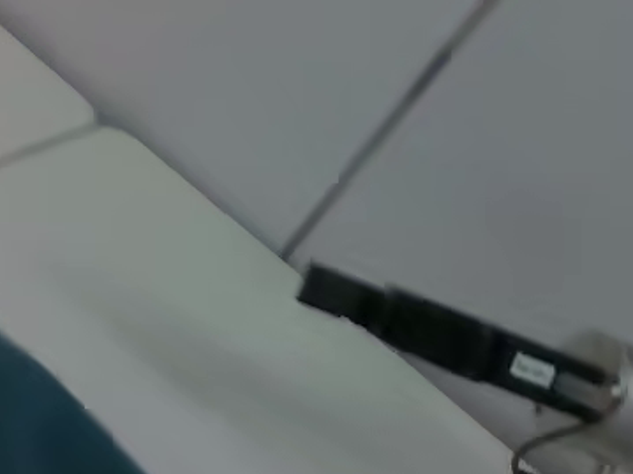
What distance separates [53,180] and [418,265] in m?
0.26

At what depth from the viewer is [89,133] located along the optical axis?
2.574 feet

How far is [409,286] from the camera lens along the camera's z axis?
77.6cm

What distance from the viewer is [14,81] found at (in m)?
0.78

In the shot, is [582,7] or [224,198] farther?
[224,198]

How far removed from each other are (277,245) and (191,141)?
0.335 ft

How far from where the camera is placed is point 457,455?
2.416 ft

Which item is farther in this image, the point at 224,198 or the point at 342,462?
the point at 224,198

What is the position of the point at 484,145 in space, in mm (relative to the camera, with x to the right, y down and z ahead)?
(109, -60, 725)

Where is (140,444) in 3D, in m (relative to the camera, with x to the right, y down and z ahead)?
(-0.093, 0.110, 0.558)

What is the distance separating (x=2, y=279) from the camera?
59.8 cm

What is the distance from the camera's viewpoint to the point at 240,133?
788mm

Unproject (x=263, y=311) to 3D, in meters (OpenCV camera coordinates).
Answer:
(-0.036, 0.051, 0.735)

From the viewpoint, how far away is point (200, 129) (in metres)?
0.80

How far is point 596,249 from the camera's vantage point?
28.25 inches

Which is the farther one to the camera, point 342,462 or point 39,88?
point 39,88

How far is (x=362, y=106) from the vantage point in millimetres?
747

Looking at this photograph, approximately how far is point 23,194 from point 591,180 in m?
0.36

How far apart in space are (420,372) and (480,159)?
16.8 centimetres

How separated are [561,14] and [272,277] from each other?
0.858ft

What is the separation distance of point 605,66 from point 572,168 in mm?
67
